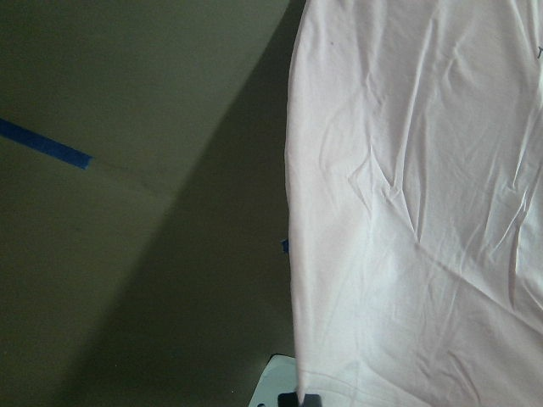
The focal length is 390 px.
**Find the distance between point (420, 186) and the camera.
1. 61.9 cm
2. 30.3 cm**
2

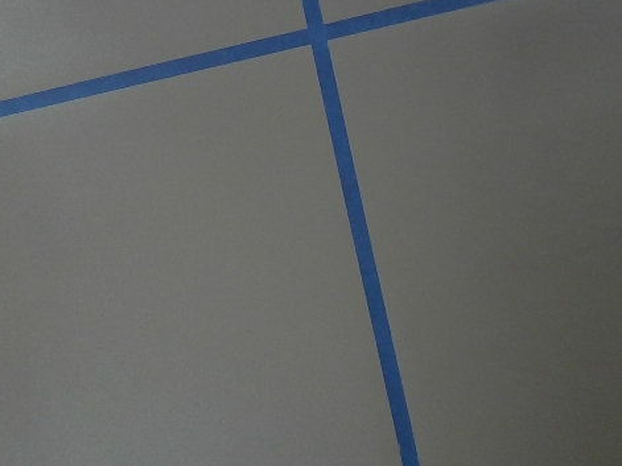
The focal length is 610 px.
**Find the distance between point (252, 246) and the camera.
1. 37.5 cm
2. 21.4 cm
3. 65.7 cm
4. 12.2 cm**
1

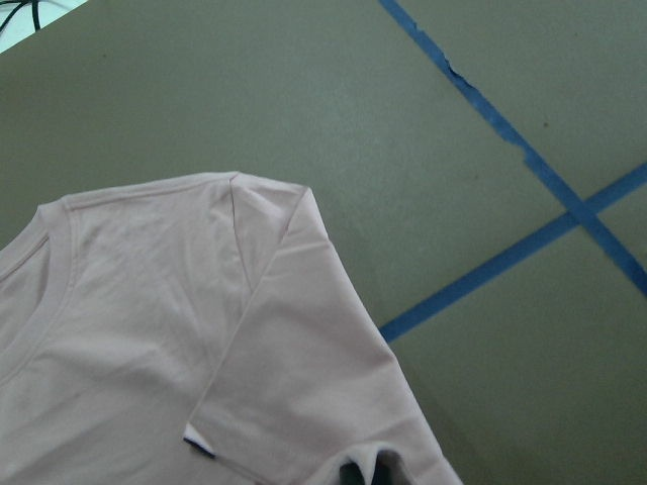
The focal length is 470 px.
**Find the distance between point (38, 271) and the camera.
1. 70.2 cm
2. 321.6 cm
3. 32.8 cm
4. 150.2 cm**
3

